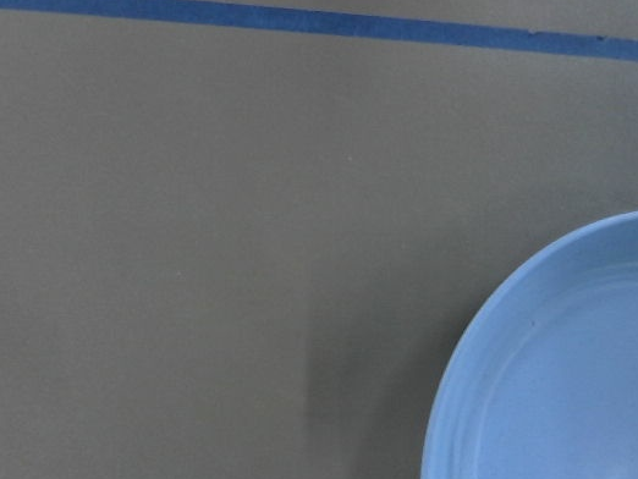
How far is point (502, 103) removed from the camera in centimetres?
23.5

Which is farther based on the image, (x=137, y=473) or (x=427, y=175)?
(x=427, y=175)

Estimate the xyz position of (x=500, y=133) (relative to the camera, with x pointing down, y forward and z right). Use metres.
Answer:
(-0.043, 0.233, 0.074)

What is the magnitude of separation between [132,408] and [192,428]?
0.072 ft

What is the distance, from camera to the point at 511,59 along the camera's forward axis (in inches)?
9.38

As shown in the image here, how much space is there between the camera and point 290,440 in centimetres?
20.4

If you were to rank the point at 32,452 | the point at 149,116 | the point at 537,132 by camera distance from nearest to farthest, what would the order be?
the point at 32,452
the point at 149,116
the point at 537,132

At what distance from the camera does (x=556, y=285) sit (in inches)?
8.20

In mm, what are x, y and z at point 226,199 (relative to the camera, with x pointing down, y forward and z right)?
(-15, 214, -35)

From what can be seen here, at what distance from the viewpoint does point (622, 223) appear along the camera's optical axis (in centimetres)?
20.1

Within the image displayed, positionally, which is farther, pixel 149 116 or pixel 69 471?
pixel 149 116

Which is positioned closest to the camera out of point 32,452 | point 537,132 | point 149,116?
point 32,452

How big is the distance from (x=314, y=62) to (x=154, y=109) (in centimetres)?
6.5

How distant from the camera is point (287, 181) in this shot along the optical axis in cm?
21.8

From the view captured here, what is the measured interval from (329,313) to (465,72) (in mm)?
113

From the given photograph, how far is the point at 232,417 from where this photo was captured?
202 millimetres

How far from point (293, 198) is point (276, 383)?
0.227 ft

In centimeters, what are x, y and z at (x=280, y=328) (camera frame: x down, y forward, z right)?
(3.3, 20.9, -1.4)

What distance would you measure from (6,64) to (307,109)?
0.112 m

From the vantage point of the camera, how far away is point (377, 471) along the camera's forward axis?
206 mm

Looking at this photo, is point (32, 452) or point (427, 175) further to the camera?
point (427, 175)

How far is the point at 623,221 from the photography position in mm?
201

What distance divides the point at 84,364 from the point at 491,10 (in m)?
0.213
